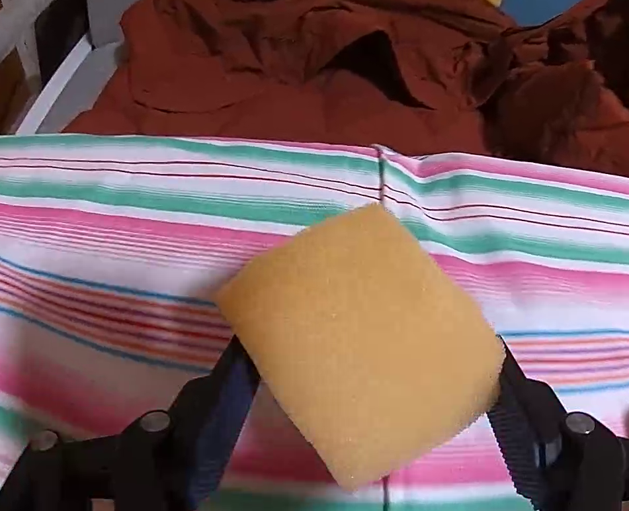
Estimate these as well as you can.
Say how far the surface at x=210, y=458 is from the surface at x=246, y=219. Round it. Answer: ~14 cm
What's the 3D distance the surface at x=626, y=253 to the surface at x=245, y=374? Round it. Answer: It comes to 24 cm.
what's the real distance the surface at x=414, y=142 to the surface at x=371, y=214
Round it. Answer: Around 40 cm.
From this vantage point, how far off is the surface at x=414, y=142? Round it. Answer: Approximately 47 cm.
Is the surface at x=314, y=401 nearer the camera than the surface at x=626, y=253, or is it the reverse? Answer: The closer one is the surface at x=314, y=401.
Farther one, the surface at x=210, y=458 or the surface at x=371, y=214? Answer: The surface at x=371, y=214 is farther.
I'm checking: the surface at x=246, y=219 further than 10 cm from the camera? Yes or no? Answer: yes
